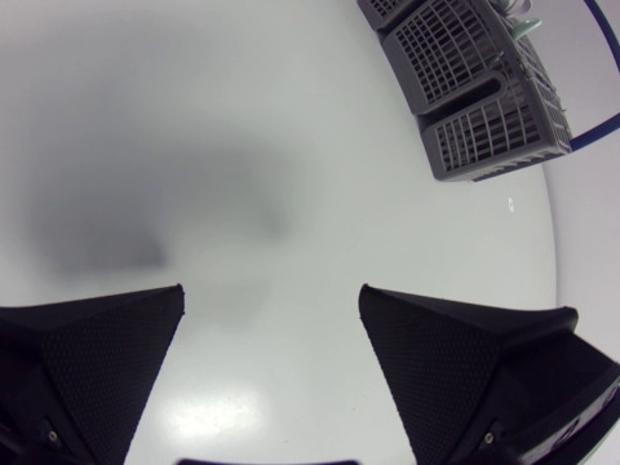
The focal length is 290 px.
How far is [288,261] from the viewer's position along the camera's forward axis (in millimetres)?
166

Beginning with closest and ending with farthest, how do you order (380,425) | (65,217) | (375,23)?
(65,217)
(380,425)
(375,23)

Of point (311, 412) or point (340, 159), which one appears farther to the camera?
point (340, 159)

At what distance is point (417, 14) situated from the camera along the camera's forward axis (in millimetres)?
191

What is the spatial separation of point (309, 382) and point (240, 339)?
0.053 m

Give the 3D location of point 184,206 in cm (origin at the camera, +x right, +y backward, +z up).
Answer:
(-6.4, -14.1, 1.3)

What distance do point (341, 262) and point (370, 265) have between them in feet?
0.077

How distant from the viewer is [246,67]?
167 mm

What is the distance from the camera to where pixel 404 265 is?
21.0cm

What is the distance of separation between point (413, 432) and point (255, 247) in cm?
11.9

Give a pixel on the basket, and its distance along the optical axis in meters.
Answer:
(481,89), 0.180 meters

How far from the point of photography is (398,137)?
0.226 meters

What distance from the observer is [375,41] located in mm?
236

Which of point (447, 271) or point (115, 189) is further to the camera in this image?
point (447, 271)

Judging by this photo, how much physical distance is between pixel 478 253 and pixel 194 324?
0.267 metres

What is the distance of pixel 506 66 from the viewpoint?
0.149 m

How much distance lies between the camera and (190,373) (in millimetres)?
131

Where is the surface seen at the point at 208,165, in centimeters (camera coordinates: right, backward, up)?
(-5.4, -14.9, 3.6)
